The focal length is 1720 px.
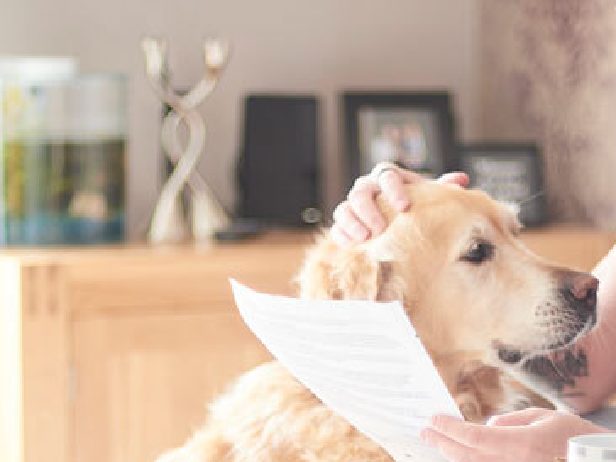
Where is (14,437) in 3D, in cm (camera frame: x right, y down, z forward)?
(-51, 36, 307)

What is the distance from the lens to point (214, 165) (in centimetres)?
382

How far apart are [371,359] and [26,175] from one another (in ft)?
6.50

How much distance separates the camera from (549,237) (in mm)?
3558

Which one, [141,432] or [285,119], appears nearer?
[141,432]

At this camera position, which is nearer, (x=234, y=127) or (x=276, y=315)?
(x=276, y=315)

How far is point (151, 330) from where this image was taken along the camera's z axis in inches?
126

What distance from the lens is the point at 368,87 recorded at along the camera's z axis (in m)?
4.00

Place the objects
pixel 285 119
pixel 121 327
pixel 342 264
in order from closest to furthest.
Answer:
pixel 342 264 < pixel 121 327 < pixel 285 119

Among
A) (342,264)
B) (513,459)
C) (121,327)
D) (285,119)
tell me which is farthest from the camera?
(285,119)

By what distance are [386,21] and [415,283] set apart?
223 centimetres

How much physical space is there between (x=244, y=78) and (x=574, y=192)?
0.79 m

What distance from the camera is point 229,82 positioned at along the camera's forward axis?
3.84m

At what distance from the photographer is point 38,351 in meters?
3.07

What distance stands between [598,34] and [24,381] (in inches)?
60.0

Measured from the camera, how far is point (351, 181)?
152 inches

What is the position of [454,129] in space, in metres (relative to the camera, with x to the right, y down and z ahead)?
(0.33, -0.23, 3.93)

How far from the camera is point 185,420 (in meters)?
3.22

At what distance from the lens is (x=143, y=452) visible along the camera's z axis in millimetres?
3167

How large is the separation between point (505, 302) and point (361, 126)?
1958 millimetres

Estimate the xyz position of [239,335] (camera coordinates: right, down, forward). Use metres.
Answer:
(-0.13, 0.20, 3.30)

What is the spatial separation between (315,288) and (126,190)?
165 centimetres

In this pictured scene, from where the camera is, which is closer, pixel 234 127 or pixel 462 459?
pixel 462 459
